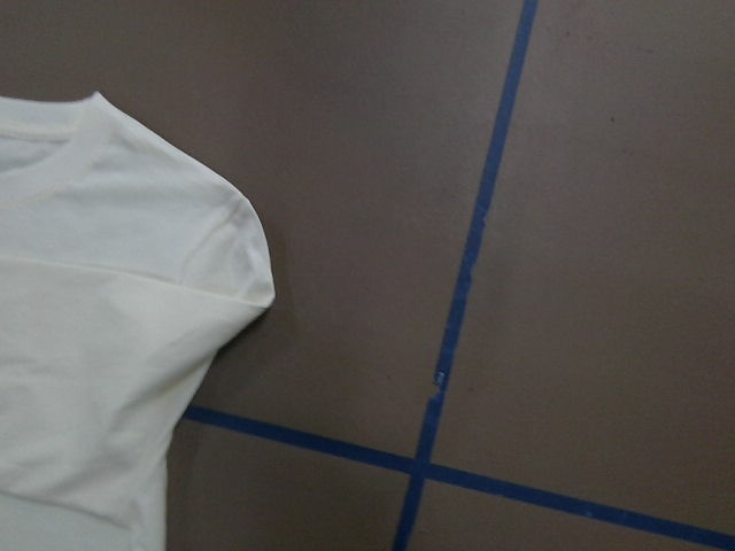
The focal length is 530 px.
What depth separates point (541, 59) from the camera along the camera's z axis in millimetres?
382

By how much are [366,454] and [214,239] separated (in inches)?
6.95

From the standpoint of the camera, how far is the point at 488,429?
346 millimetres

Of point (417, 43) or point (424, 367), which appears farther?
point (417, 43)

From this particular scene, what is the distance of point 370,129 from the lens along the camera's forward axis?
1.232 ft

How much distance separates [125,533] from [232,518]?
68mm

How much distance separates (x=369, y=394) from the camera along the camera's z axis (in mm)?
350

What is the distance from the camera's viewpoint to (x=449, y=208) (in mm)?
367

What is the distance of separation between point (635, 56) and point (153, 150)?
35.0 centimetres

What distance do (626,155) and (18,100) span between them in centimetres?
43.4

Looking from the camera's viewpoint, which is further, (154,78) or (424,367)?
(154,78)

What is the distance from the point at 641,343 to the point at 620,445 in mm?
68

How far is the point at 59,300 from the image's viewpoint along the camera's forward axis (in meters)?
0.358

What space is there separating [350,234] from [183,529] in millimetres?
219

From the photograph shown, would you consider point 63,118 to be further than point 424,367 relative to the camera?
Yes

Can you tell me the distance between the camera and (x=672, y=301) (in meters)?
0.357

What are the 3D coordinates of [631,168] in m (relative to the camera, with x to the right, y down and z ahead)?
(0.183, -0.074, 0.371)

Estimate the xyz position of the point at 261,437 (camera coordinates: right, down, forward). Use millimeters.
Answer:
(-70, 107, 346)

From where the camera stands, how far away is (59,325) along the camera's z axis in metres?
0.355

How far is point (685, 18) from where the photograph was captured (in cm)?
38.6

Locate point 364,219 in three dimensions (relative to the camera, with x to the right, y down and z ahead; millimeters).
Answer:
(-3, -37, 366)
